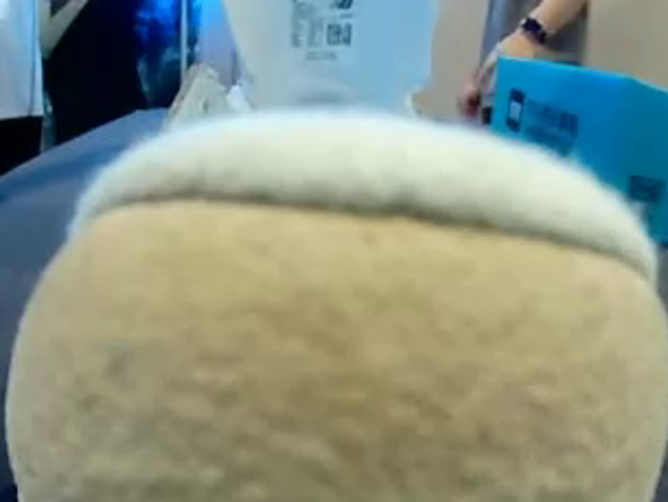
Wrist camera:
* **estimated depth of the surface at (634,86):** 30.1 centimeters.
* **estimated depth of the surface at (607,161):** 34.3 centimeters.
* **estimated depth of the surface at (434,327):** 3.8 centimeters.
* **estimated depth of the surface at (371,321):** 3.8 centimeters.
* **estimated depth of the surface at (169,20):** 177.1 centimeters.
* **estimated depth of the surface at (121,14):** 162.9 centimeters.
